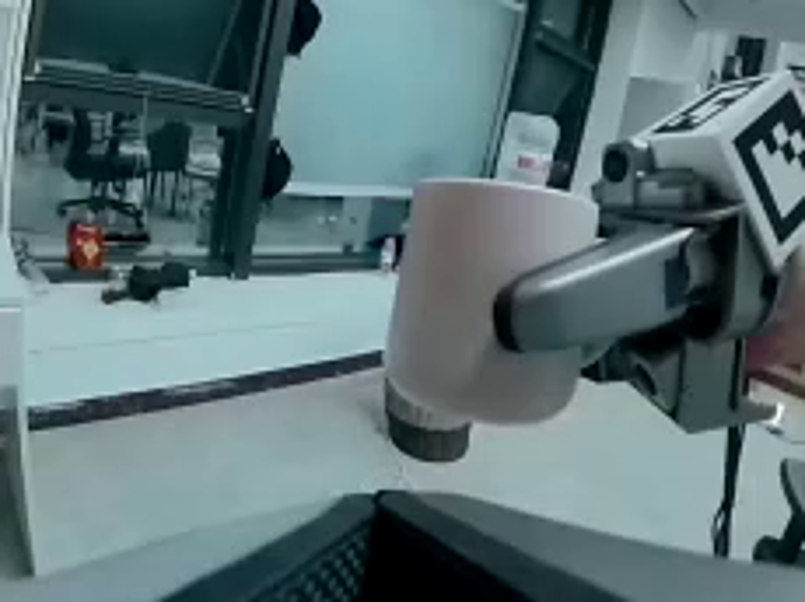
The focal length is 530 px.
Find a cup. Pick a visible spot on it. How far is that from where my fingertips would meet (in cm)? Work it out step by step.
Where the fingertips would meet: pixel (389, 487), depth: about 11.0 cm
Cup: pixel (477, 236), depth: about 19.5 cm
Ahead = object depth - fingertip depth = 19.5 - 11.0 = 8.5 cm
Right of the fingertips: about 3.9 cm
Down from the fingertips: about -5.7 cm
Straight-line distance = sqrt(ahead^2 + right^2 + down^2) = sqrt(8.5^2 + 3.9^2 + (-5.7)^2) = 11.0 cm
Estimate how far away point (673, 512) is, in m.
1.674
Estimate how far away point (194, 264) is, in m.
2.155
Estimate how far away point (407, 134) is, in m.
2.691
